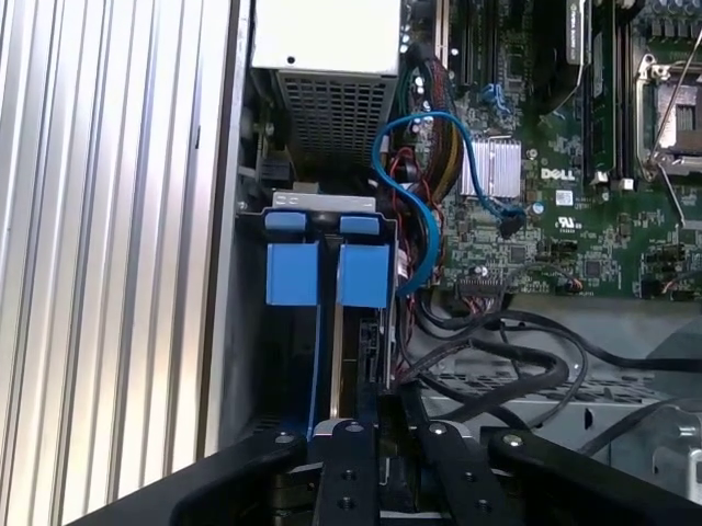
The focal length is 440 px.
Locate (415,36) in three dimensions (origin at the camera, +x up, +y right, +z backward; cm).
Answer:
(18.1, 5.0, -33.5)

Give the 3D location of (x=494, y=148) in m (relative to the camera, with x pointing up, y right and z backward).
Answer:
(0.090, 0.108, -0.324)

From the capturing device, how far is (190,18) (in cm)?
35.5

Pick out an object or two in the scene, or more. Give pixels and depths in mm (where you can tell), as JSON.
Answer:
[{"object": "blue cable", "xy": [429, 228]}, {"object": "disk", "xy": [364, 275], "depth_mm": 185}]

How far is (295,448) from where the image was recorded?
98mm

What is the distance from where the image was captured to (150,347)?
332 mm

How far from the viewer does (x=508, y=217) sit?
32.5cm

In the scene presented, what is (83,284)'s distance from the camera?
0.331 m

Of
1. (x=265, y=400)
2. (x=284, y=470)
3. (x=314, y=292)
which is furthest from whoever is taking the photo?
(x=265, y=400)

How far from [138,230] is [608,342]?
375mm

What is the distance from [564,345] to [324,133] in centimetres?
23.8

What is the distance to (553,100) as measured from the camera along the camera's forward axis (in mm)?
290

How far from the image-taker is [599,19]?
324 millimetres

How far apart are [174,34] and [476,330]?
1.109 ft

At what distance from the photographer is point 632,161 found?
12.75 inches

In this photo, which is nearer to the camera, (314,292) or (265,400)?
(314,292)

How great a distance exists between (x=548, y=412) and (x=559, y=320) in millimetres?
117

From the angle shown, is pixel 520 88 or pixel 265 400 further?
pixel 520 88
